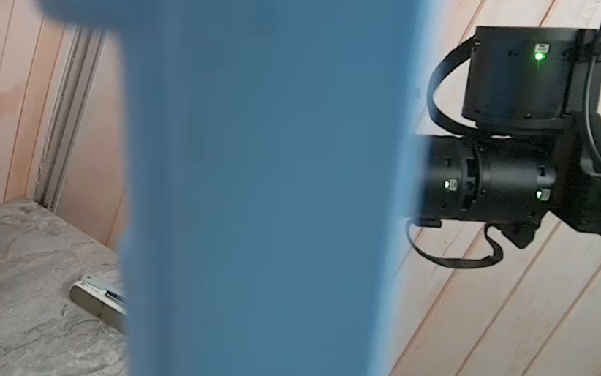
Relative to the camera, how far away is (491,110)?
0.359 metres

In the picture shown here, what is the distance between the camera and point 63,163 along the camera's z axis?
811 millimetres

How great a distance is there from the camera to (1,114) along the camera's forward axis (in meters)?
0.645

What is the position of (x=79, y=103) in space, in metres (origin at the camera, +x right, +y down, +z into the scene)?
(-0.381, -0.135, 0.781)

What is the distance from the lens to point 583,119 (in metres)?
0.364

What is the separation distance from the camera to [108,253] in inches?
29.96

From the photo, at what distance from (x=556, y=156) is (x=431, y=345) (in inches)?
20.00

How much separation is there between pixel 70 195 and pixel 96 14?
35.24 inches

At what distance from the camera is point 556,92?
0.356m

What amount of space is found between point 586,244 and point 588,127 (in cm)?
45.2

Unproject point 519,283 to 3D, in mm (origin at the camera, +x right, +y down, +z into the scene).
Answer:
(293, 124, 784)

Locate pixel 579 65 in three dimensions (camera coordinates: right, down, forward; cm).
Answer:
(16.8, -7.3, 35.5)

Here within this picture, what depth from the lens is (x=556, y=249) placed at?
0.767m

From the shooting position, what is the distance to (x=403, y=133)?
47 mm

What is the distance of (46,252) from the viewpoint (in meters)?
0.685

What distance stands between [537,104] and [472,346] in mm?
542
